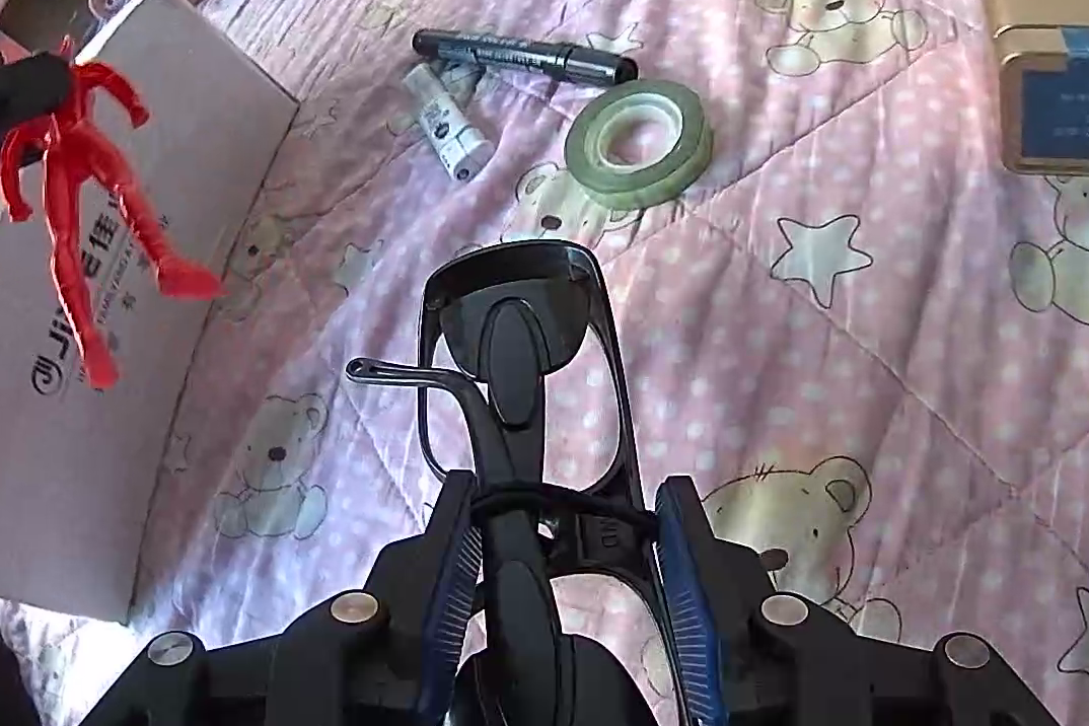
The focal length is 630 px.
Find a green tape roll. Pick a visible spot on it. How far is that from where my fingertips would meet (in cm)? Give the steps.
Where the fingertips would meet: at (572, 501), depth ~ 12.9 cm
Green tape roll: at (615, 184), depth ~ 19.1 cm
Ahead = object depth - fingertip depth = 19.1 - 12.9 = 6.2 cm
Right of the fingertips ~ 1.4 cm
Down from the fingertips ~ -8.2 cm
Distance = sqrt(ahead**2 + right**2 + down**2) = sqrt(6.2**2 + 1.4**2 + (-8.2)**2) = 10.4 cm
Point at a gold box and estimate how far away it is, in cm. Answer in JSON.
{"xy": [1072, 101], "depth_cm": 11.1}
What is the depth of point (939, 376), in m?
0.132
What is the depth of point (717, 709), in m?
0.064
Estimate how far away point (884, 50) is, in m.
0.174
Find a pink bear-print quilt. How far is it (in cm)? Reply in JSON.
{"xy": [1072, 422], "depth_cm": 11.1}
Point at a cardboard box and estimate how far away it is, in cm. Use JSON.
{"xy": [58, 522], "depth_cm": 20.0}
